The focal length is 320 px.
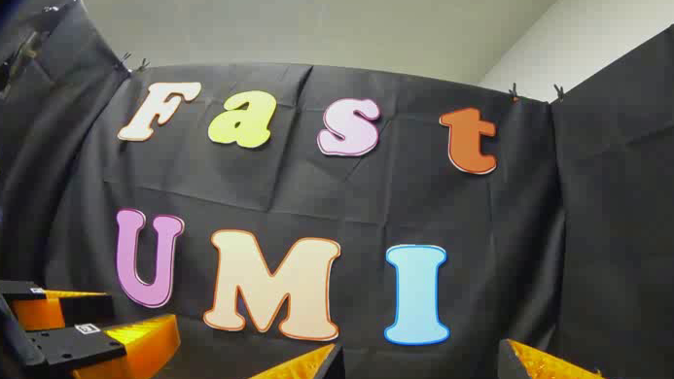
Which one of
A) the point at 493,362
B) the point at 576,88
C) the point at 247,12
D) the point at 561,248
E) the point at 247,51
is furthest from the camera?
the point at 247,51

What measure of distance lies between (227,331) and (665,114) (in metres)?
1.28

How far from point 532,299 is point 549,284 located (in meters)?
0.07

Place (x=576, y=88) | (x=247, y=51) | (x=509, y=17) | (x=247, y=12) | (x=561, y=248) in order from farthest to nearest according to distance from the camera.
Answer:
(x=247, y=51), (x=247, y=12), (x=509, y=17), (x=576, y=88), (x=561, y=248)

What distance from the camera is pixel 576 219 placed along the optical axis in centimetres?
65.9

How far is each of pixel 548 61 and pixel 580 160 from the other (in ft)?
2.87

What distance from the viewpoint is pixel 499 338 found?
606 millimetres

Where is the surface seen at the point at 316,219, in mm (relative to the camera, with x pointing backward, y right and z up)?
(-825, -56, -88)

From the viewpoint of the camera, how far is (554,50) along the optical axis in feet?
3.72

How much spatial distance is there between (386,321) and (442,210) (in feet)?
1.19

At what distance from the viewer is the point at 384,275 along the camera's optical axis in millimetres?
734

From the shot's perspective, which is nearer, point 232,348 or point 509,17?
point 232,348

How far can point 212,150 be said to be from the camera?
0.96 metres

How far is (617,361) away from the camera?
0.36 m

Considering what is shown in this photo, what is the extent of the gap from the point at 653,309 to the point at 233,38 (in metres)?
3.04

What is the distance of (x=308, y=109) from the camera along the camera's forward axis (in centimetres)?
101.7

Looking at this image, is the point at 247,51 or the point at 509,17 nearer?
the point at 509,17

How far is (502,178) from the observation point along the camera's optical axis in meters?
0.81

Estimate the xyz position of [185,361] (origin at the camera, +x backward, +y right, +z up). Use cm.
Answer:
(-68.0, -48.0, -51.9)

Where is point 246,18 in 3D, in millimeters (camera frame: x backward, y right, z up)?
(-2045, -826, 1499)

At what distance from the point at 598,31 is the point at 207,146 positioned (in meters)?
1.63

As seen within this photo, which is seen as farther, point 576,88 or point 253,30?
point 253,30

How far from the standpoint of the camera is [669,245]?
338 mm
